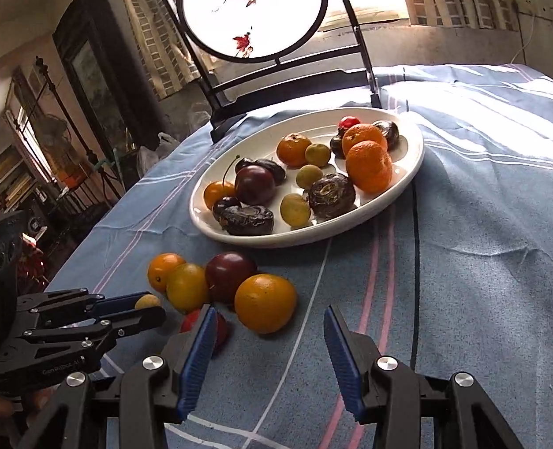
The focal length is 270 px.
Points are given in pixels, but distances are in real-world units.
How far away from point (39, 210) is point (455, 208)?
4600 mm

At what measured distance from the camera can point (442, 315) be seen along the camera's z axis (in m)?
0.130

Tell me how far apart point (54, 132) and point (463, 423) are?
2605mm

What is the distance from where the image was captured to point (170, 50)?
3.442 feet

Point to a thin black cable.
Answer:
[416, 273]

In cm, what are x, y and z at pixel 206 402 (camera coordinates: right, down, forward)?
(-4.4, 11.2, 14.1)

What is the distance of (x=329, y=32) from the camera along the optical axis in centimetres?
94.5

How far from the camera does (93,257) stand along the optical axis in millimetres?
364

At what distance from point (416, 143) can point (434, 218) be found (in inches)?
3.19

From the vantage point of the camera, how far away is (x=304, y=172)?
0.259 m

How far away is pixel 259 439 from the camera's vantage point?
0.366 feet

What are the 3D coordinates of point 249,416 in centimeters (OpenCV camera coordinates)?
(-1.5, 10.8, 12.5)

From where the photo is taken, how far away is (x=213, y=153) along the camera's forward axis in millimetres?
485

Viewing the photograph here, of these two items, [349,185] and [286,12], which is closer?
[349,185]

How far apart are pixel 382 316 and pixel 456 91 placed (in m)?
0.465

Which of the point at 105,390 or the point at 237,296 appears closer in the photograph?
the point at 105,390

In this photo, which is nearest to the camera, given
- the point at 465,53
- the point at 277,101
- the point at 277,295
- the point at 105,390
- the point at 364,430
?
the point at 105,390

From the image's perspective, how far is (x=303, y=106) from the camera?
53.2 cm
